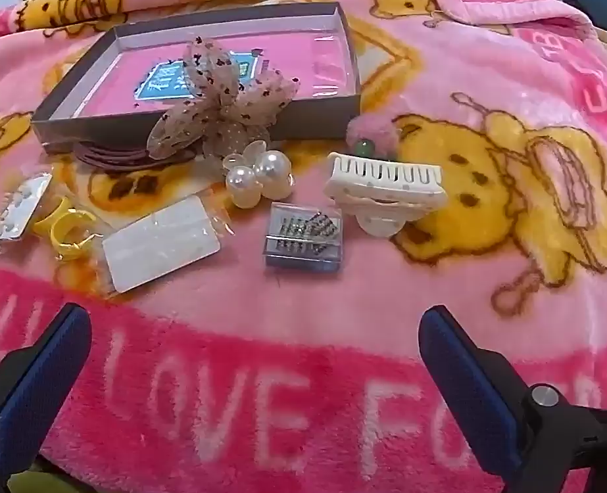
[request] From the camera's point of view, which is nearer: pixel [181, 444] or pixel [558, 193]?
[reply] Pixel [181, 444].
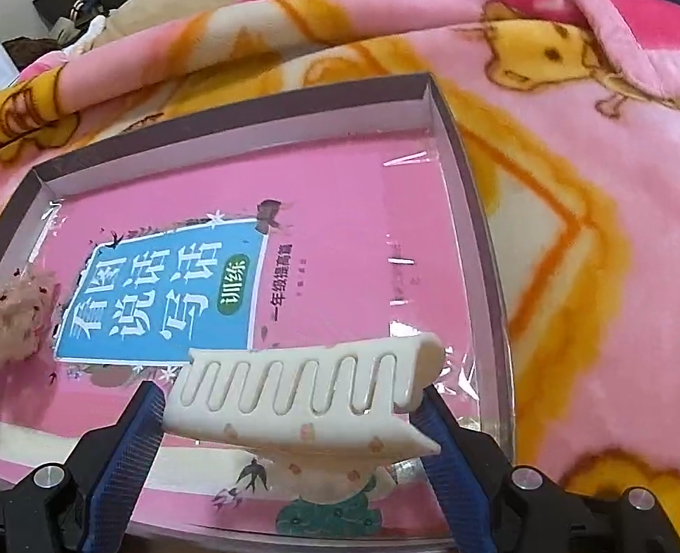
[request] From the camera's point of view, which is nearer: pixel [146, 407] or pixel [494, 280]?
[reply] Pixel [146, 407].
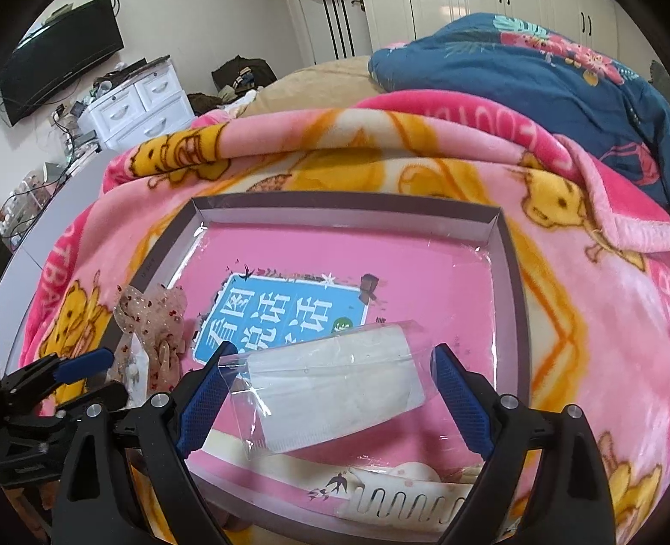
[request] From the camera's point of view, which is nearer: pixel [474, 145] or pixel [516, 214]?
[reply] Pixel [516, 214].
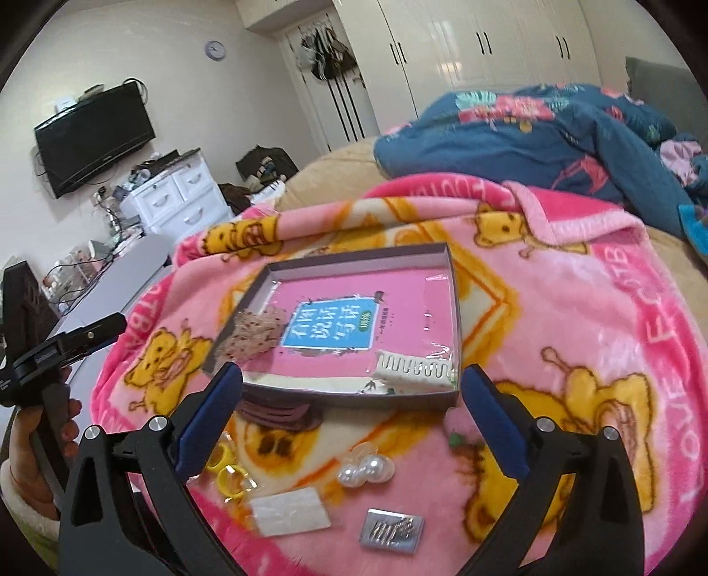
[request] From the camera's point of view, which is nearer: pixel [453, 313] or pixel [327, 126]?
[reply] Pixel [453, 313].
